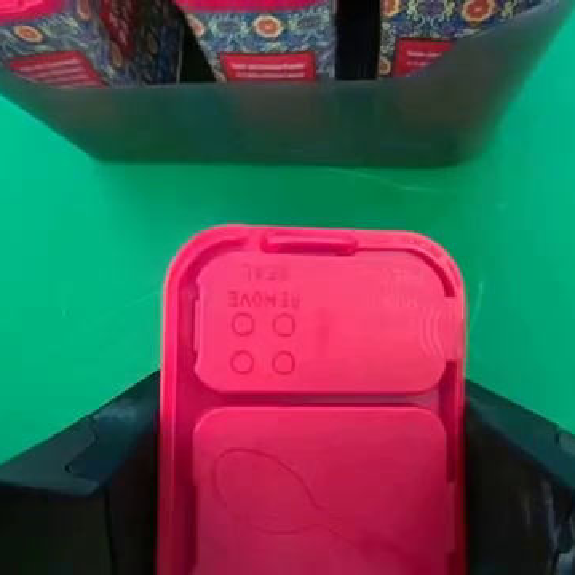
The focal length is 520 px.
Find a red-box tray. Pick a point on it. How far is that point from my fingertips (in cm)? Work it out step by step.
Where the fingertips would meet: pixel (304, 383), depth ≈ 11.0 cm
Red-box tray: pixel (313, 392), depth ≈ 7.5 cm
Ahead = object depth - fingertip depth = 7.5 - 11.0 = -3.5 cm
Right of the fingertips ≈ -0.2 cm
Down from the fingertips ≈ -0.5 cm
Straight-line distance = sqrt(ahead^2 + right^2 + down^2) = sqrt((-3.5)^2 + (-0.2)^2 + (-0.5)^2) = 3.5 cm
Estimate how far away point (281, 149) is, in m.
0.189
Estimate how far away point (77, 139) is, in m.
0.206
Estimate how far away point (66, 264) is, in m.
0.217
